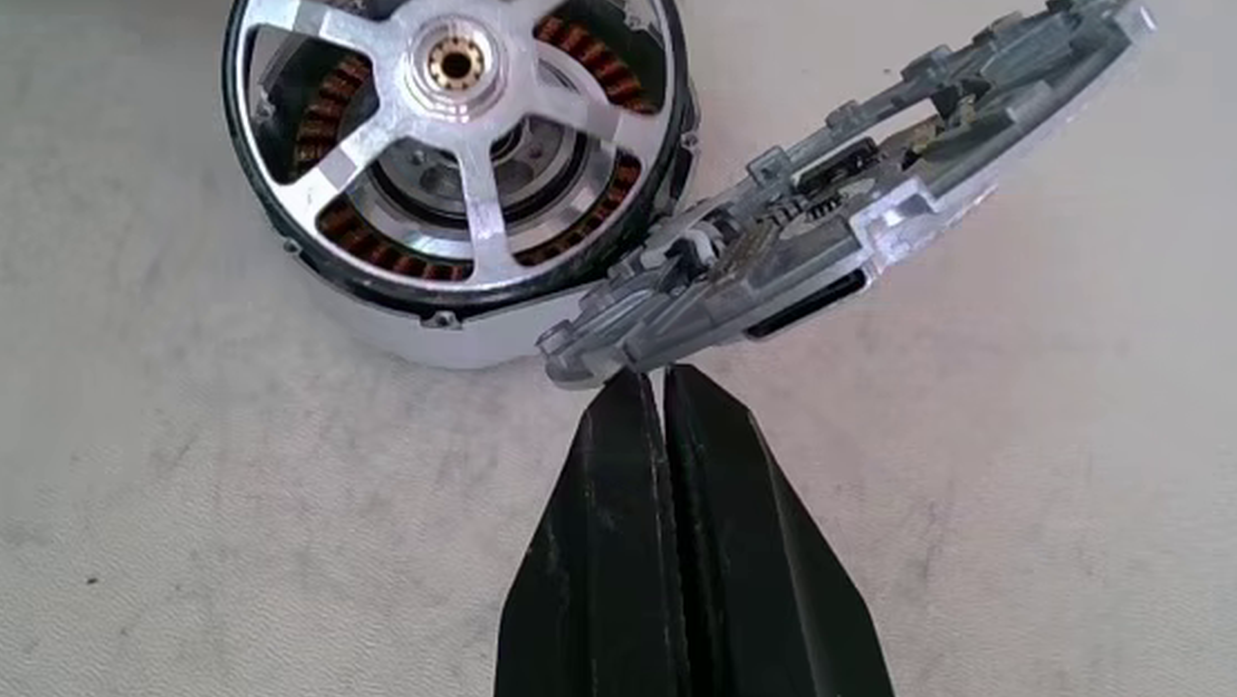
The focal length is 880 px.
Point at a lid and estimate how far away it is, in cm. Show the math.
Pixel: (666, 298)
Endpoints: (555, 380), (1148, 15)
Apparent span = √((1148 - 555)² + (380 - 15)²) = 696 px
Real span ≈ 8.2 cm
Distance = focal length × real span / apparent span = 880 × 8.2 / 696 = 10.4 cm
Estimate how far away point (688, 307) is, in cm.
10.2
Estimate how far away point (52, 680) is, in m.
0.161
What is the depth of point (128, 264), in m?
0.198
